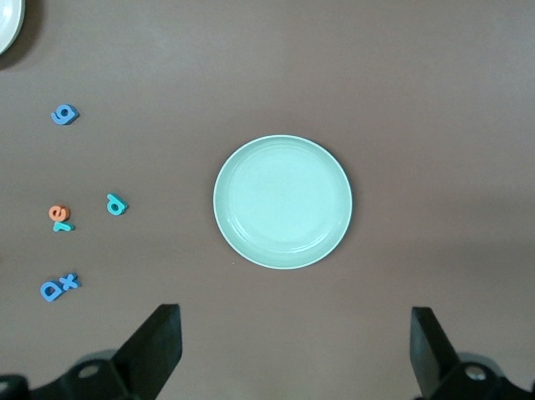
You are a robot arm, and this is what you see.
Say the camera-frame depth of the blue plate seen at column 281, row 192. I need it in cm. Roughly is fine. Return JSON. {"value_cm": 58}
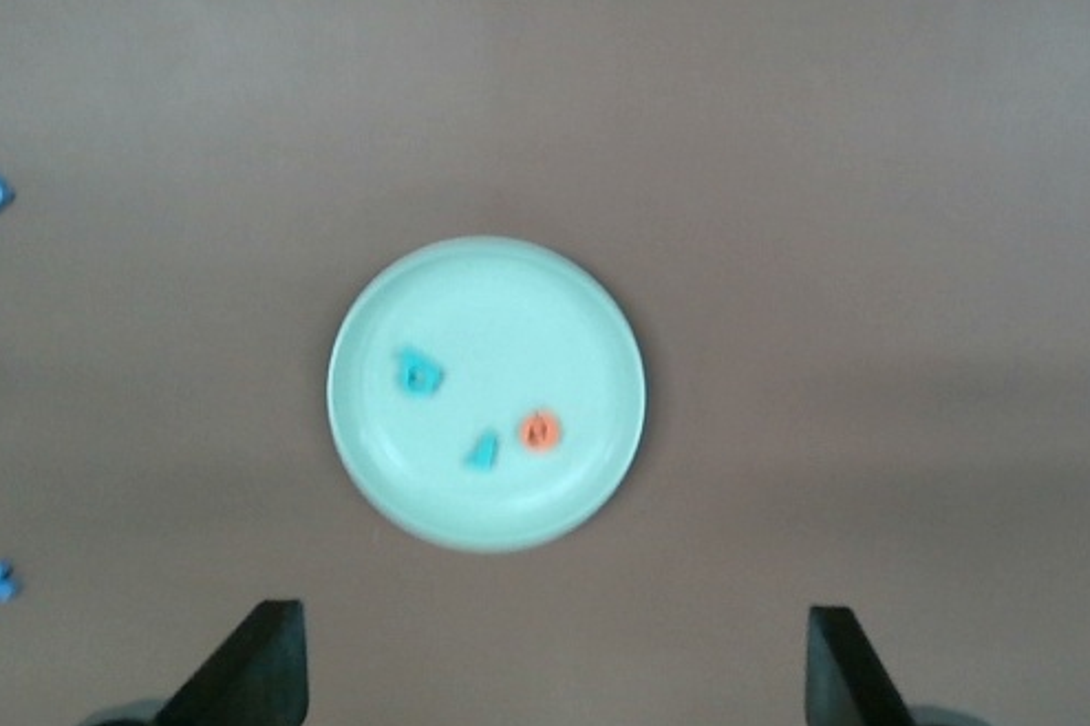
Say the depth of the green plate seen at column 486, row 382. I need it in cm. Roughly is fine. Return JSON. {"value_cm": 56}
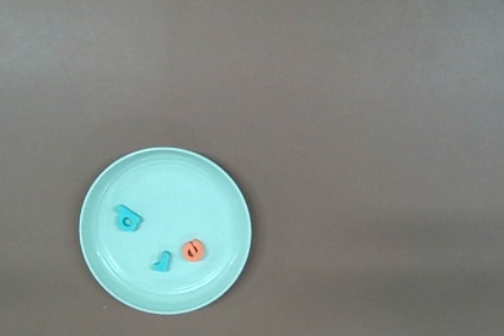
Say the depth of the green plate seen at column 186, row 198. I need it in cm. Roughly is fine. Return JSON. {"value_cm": 56}
